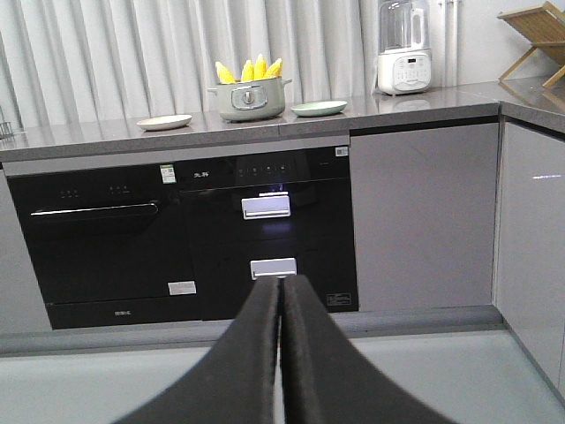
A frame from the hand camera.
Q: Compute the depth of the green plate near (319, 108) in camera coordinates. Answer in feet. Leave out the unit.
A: 5.0
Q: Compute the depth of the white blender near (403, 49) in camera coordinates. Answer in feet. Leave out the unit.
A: 5.8
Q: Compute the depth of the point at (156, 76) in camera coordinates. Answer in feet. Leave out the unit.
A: 6.6
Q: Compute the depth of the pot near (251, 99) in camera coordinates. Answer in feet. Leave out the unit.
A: 4.8
